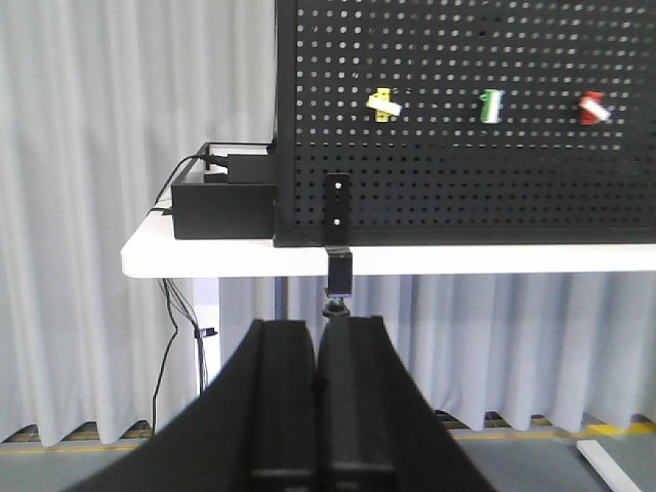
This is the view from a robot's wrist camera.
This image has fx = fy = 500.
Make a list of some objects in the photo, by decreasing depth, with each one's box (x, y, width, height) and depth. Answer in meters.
1. gray curtain: [0, 0, 275, 445], 1.272 m
2. black box: [171, 155, 106, 84], 0.643 m
3. black pegboard: [278, 0, 378, 244], 0.604 m
4. red and white clip: [579, 91, 32, 34], 0.600 m
5. green and white clip: [480, 89, 24, 35], 0.585 m
6. yellow and white clip: [366, 88, 36, 34], 0.576 m

